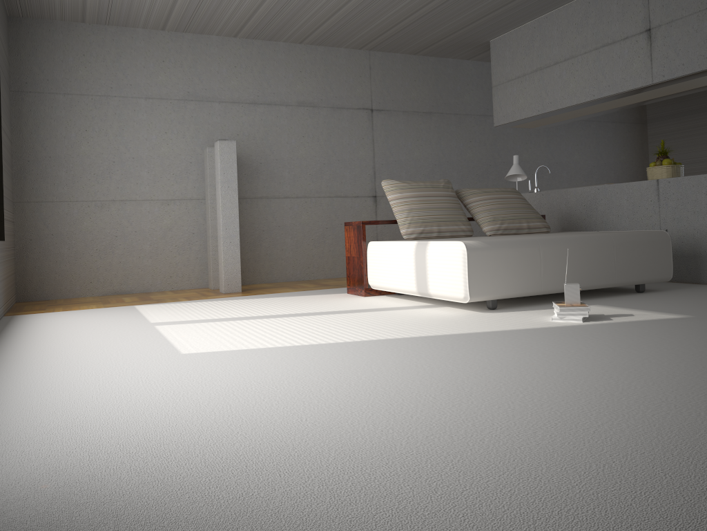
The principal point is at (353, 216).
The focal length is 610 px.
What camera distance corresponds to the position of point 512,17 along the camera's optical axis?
24.5 ft

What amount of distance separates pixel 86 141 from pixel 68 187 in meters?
0.57

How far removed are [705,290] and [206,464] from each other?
4843 mm

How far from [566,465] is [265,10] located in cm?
627

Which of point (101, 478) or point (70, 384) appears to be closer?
point (101, 478)

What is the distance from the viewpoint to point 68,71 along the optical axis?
6.94 meters

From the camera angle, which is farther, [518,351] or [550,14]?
[550,14]

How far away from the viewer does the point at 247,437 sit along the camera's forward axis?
1908 millimetres

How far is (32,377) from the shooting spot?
9.44 feet

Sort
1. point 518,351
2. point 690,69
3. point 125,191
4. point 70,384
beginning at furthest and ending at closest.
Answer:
1. point 125,191
2. point 690,69
3. point 518,351
4. point 70,384

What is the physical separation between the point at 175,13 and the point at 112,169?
1930mm

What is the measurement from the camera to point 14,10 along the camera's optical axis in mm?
6576

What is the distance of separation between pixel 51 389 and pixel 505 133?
8.09 metres

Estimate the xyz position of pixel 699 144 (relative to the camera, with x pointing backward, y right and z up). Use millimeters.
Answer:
(-10008, 5666, 1186)

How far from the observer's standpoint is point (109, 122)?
7108mm

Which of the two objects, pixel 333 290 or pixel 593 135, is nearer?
pixel 333 290

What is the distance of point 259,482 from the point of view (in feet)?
5.11

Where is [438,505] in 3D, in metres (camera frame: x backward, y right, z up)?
(-1.39, 0.19, -0.66)

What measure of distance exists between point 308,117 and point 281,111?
390mm

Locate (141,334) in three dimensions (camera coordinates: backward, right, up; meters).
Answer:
(-4.03, -1.40, -0.78)

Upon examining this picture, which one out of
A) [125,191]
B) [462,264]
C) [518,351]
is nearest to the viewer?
[518,351]

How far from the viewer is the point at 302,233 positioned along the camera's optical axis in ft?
26.5

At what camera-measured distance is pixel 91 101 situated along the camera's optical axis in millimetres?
7035
